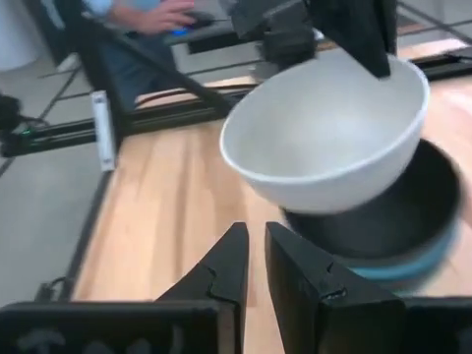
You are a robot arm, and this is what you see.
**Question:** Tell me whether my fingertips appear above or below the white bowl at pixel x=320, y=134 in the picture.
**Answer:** below

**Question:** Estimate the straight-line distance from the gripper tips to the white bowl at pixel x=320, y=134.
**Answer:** about 20 cm

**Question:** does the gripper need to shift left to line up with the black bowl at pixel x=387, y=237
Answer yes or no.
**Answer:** no

